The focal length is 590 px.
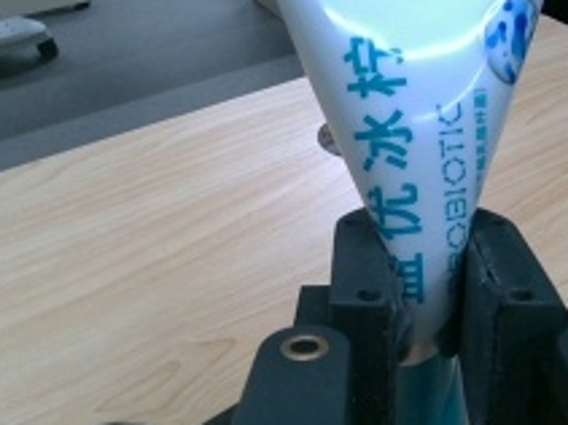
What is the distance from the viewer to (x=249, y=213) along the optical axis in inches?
13.03

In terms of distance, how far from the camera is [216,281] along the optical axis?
0.295 metres

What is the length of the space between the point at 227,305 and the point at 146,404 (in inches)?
2.29

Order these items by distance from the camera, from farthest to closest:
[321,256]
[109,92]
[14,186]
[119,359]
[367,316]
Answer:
[109,92], [14,186], [321,256], [119,359], [367,316]

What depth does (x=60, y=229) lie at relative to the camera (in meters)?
0.333

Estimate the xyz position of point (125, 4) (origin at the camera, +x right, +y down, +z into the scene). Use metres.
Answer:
(-0.537, -0.719, 2.110)

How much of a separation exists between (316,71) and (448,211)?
0.028 m

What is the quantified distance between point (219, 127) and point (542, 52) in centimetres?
26.5

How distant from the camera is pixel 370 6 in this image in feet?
0.249

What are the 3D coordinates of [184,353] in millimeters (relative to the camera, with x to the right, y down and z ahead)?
(-43, 63, 265)

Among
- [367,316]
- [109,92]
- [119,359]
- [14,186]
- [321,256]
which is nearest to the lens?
[367,316]

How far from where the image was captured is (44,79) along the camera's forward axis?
5.714 feet

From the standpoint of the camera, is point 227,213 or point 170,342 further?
point 227,213

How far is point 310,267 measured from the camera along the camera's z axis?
297 mm

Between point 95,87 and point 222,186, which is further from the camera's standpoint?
point 95,87

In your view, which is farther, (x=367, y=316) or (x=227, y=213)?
(x=227, y=213)

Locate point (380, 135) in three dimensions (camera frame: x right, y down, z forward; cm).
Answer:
(1.4, -1.1, 8.1)

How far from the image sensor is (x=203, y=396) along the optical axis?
0.814 feet

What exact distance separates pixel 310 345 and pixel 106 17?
2157mm

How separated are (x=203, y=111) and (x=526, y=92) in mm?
231

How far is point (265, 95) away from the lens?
1.393ft

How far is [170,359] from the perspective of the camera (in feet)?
0.865

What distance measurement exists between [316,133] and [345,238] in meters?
0.298
